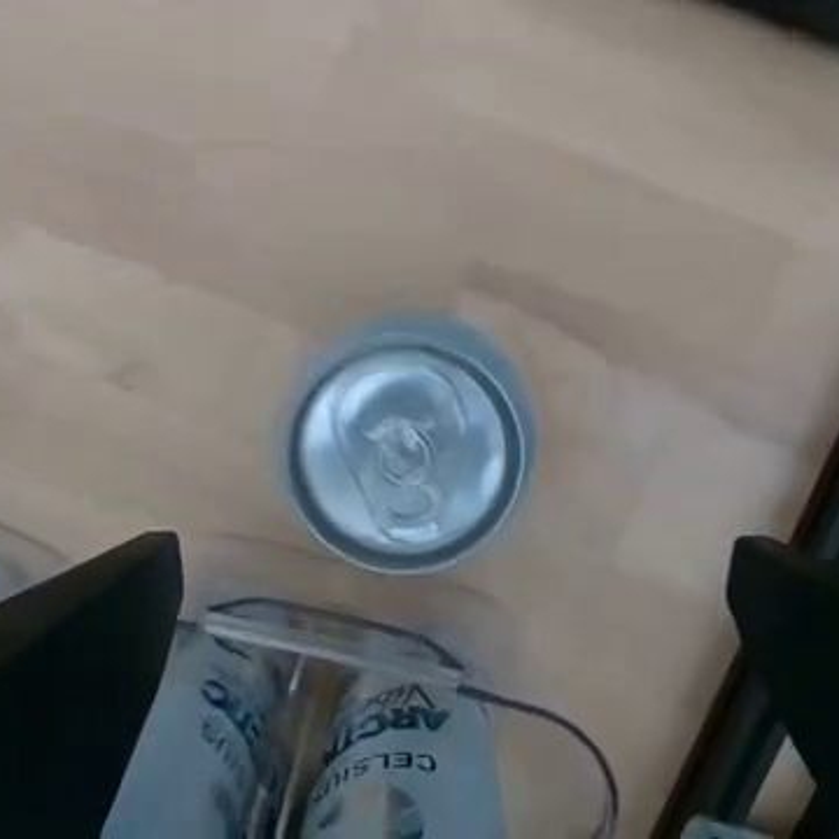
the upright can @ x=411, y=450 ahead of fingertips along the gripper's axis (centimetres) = 6
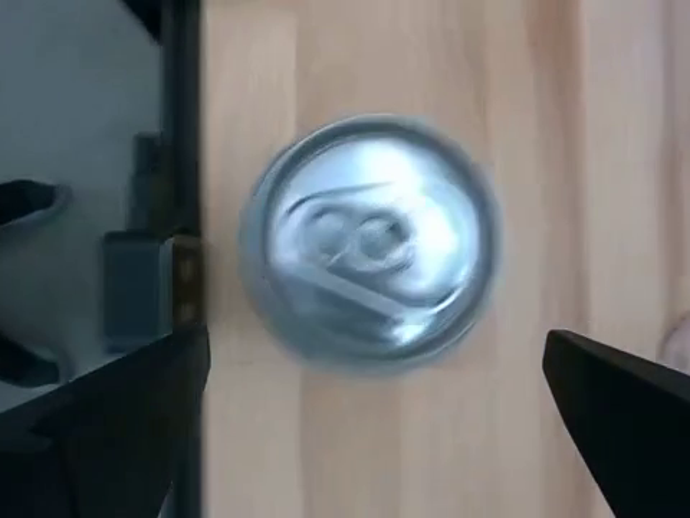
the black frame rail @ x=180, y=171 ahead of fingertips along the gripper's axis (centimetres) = 12
